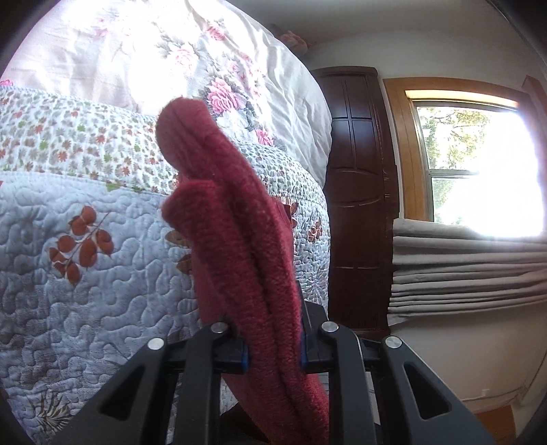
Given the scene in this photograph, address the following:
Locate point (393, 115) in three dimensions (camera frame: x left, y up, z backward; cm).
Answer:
(-77.2, 76.0, -103.9)

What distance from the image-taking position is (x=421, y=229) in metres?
0.88

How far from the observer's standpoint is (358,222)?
1.10 metres

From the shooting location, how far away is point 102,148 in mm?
194

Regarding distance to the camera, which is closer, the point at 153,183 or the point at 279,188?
the point at 153,183

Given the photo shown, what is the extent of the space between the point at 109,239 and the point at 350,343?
0.789 feet

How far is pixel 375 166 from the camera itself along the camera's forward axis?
1.07 meters

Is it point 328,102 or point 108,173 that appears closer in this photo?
point 108,173

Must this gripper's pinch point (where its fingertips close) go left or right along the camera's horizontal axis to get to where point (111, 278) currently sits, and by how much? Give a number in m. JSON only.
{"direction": "left", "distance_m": 0.170}

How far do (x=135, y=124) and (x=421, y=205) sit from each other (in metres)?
1.33

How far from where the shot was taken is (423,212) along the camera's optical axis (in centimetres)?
100.8

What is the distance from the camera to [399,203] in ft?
3.41

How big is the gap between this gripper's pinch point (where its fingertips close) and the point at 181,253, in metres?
0.17

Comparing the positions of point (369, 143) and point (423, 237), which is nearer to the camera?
point (423, 237)

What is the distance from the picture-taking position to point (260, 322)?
78 mm

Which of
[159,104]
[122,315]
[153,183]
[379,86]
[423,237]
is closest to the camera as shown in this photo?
[122,315]

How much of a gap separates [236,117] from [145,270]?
548mm

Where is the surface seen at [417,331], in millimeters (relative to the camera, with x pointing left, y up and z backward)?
(-886, -599, -964)

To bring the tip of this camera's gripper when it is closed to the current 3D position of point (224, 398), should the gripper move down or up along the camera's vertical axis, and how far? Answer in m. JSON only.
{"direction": "down", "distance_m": 0.275}

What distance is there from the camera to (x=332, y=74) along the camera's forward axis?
1.11 meters

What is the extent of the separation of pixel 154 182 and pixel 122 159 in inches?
2.56

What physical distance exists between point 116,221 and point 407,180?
1.33 metres

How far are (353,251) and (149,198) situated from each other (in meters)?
1.06

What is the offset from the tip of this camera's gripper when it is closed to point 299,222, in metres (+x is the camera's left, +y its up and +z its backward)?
(-0.072, 0.065, -0.447)

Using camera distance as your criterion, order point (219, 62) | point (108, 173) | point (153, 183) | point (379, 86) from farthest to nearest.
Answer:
point (379, 86)
point (219, 62)
point (153, 183)
point (108, 173)

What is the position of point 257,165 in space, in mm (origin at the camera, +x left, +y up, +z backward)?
(36, 153, -455)

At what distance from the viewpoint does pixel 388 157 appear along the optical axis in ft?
3.43
